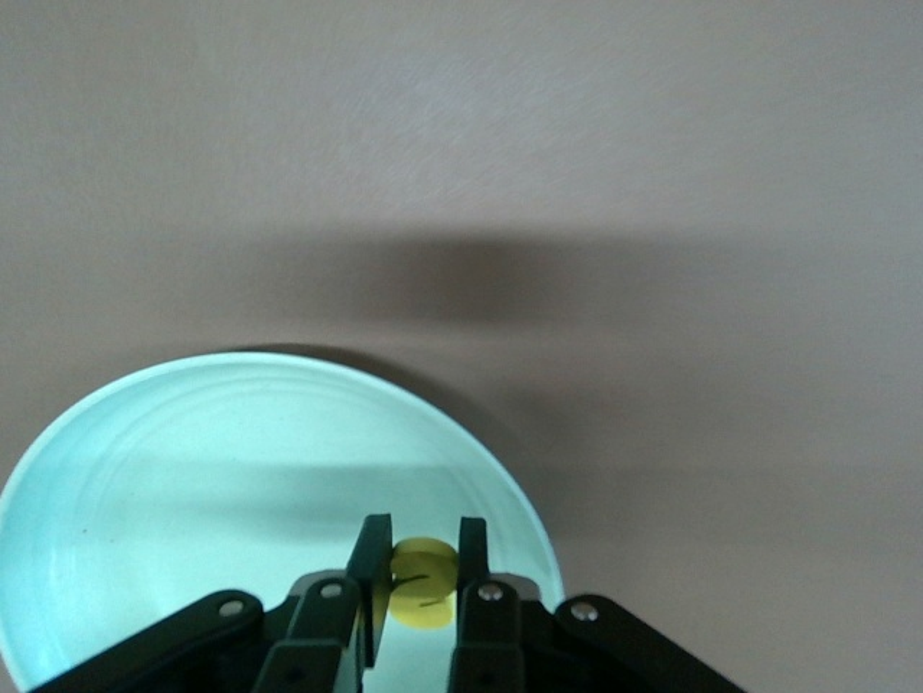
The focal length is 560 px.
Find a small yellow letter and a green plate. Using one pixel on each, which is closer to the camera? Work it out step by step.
Small yellow letter: pixel (421, 592), depth ≈ 14.0 cm
Green plate: pixel (217, 477), depth ≈ 20.4 cm
Compare the depths: 14.0 < 20.4
Closer to the camera: small yellow letter
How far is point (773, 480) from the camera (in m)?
0.20
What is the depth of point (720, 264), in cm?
18.4
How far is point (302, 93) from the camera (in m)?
0.17
